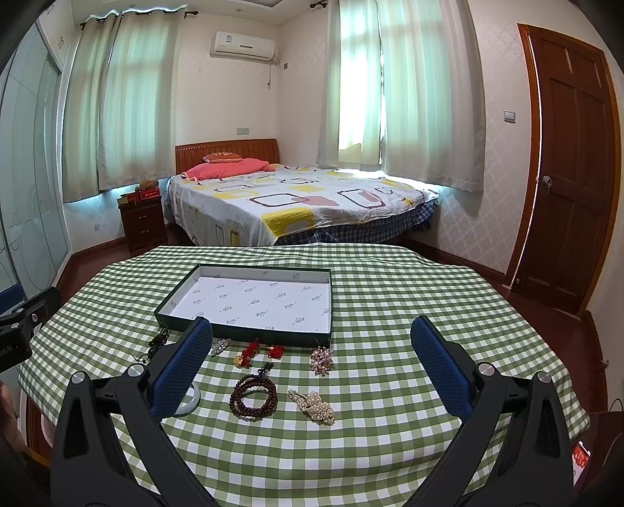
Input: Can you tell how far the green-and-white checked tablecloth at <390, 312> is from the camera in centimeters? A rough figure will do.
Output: around 45 centimeters
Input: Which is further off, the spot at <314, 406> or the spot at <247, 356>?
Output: the spot at <247, 356>
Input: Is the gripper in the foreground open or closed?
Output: Open
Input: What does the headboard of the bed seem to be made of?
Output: Wood
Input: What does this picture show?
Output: A robot gripper with blue pads reaches over a table with a green-and-white checked cloth, holding a shallow open box and several pieces of jewellery, in a bedroom with a bed, curtains and a brown door.
